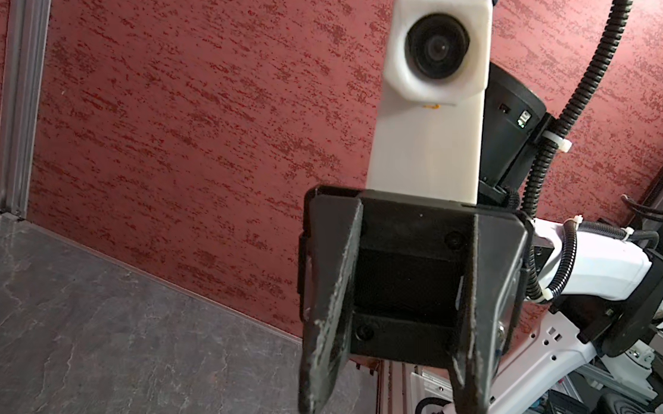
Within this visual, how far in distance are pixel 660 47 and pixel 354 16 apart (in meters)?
0.474

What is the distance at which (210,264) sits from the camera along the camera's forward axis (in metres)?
0.805

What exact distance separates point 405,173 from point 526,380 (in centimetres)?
36.8

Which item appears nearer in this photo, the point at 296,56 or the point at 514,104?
the point at 514,104

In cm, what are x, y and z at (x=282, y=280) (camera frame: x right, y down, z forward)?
(-9.2, 13.6, 79.2)

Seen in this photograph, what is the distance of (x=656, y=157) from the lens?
0.623m

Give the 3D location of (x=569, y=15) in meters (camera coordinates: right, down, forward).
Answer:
(0.359, -0.270, 0.592)

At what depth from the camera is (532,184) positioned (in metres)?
0.241

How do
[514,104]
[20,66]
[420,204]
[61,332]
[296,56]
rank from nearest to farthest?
[420,204] < [514,104] < [61,332] < [296,56] < [20,66]

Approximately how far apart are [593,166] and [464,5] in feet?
2.165

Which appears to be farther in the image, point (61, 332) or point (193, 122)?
point (193, 122)

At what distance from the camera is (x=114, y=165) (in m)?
0.772

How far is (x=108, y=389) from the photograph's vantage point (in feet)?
1.735

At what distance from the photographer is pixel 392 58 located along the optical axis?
5.41 inches

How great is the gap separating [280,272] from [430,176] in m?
0.644

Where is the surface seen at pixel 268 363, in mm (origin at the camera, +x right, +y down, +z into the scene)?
(-101, 244, 664)

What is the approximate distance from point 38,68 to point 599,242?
0.832 metres

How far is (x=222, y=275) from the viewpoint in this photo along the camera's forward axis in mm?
807

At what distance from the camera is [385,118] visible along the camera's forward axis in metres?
0.162

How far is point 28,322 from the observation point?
1.898ft

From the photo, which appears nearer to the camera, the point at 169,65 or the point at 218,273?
the point at 169,65

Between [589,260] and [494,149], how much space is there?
18.8 centimetres

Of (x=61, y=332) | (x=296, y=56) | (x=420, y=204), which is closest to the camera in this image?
(x=420, y=204)
